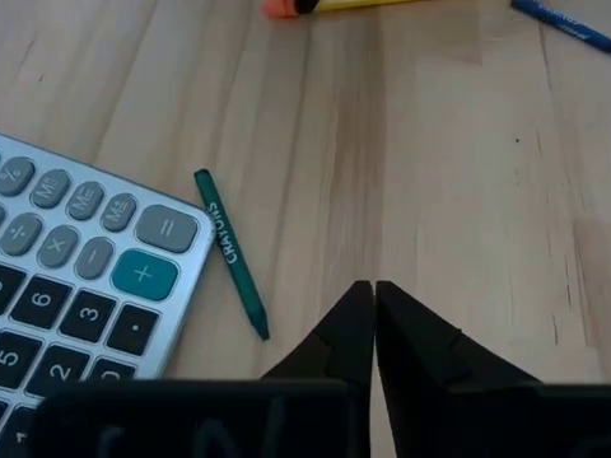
closer one (the surface at [451, 241], the calculator located at [47, 280]): The calculator located at [47, 280].
the green crayon located at [232, 252] observed depth: 19.1 centimeters.
the surface at [243, 230] z distance from camera: 20.3 centimeters.
the surface at [50, 60] distance to camera: 23.4 centimeters.
lens-to-surface at [161, 262] distance: 17.8 centimeters.
